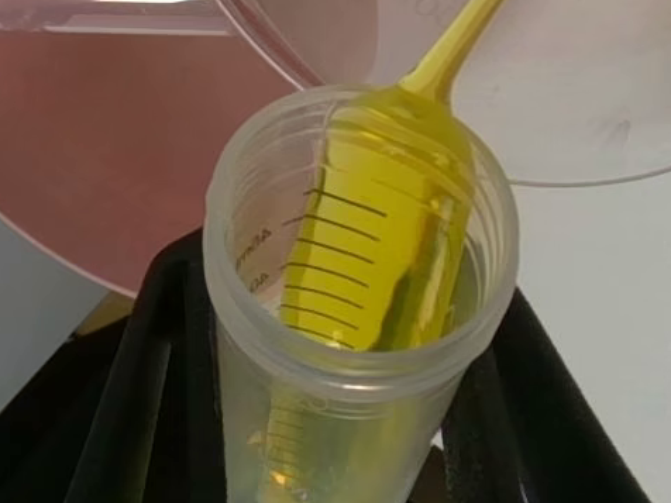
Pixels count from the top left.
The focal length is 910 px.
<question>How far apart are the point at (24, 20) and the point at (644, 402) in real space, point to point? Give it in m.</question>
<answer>About 0.217 m.</answer>
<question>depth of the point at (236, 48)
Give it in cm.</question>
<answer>About 26.4 cm.</answer>
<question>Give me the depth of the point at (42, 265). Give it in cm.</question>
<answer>About 63.5 cm.</answer>
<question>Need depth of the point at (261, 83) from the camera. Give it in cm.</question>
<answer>About 26.3 cm.</answer>
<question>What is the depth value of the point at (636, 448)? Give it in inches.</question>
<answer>About 12.4 in.</answer>
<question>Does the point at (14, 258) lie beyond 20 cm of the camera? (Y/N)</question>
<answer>Y.</answer>
